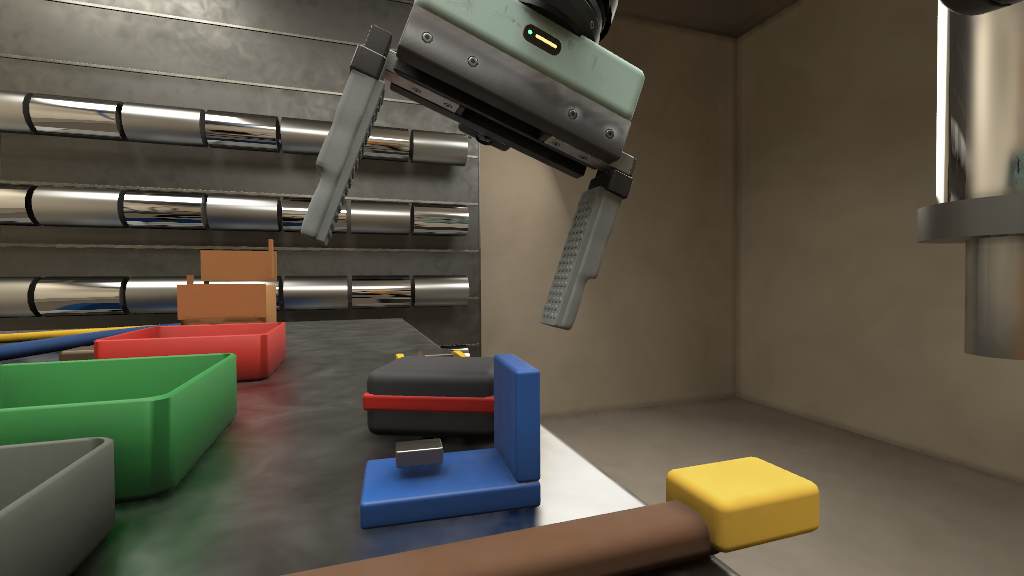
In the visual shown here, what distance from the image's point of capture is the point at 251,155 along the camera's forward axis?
7.048 ft

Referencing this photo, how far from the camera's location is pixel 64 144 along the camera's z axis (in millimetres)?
1927

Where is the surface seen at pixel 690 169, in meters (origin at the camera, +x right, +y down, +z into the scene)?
(1.367, -0.907, 3.582)

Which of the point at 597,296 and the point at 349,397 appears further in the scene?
the point at 597,296

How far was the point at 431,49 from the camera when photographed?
0.640 ft

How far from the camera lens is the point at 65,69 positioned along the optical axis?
1.92 metres

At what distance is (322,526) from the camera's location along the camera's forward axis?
0.20 meters

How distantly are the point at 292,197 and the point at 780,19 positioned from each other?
3.49 meters

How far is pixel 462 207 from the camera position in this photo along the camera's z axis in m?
2.29

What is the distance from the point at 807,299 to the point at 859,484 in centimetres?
136.1

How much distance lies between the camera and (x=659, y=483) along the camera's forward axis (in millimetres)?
2179

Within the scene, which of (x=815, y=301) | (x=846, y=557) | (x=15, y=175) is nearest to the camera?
(x=846, y=557)

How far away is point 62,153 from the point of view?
192.5 centimetres

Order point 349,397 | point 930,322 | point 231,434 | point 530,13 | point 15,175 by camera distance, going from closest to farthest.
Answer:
point 530,13 → point 231,434 → point 349,397 → point 15,175 → point 930,322

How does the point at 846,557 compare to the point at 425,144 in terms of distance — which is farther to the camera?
the point at 425,144

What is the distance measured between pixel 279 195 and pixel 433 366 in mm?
2174

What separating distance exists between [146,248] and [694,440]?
2954mm

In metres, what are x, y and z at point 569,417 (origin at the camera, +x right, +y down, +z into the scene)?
(0.397, 0.893, 3.226)

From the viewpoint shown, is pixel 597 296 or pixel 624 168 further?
pixel 597 296

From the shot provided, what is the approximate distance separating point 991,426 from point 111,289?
3.95 m

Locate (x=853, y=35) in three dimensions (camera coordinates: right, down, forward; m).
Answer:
(2.081, -1.539, 2.850)

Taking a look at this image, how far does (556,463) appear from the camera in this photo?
0.27m

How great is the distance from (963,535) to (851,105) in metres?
2.37
